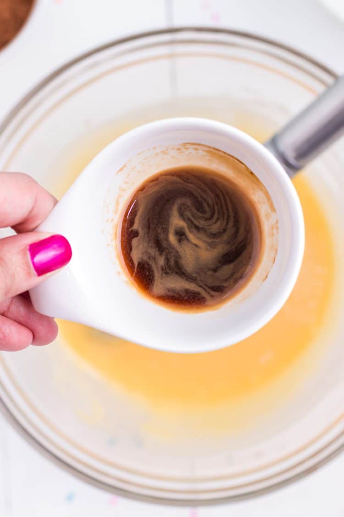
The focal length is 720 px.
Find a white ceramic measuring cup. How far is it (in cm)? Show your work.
Pixel: (102, 264)
Endpoints: (30, 292), (300, 211)
Span in the image = sqrt((300 - 30)^2 + (292 - 211)^2) = 282 px
Physical span: about 9.3 cm
Distance = focal length * physical span / span in the image = 720 * 9.3 / 282 = 23.7 cm
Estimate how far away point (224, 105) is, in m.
0.293
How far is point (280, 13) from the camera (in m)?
0.290
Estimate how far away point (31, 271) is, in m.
0.233
